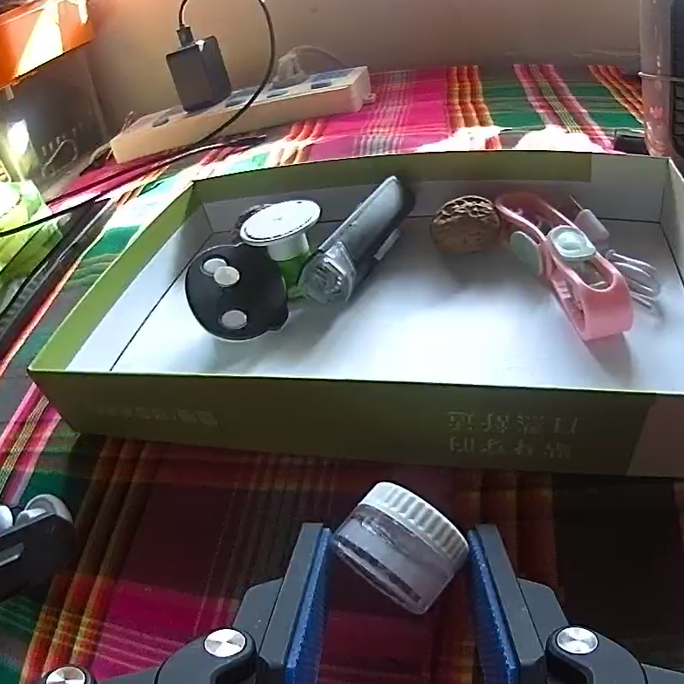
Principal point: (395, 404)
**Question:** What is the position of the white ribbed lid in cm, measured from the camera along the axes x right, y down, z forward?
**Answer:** [0.6, 2.4, 11.1]

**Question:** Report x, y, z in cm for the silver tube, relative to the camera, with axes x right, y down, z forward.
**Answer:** [-1.4, -6.4, 20.4]

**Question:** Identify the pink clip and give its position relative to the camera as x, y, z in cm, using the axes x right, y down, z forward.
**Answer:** [6.7, -4.8, 18.0]

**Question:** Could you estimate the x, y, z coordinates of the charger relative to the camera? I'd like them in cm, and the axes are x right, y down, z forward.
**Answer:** [-17.6, -30.0, 39.9]

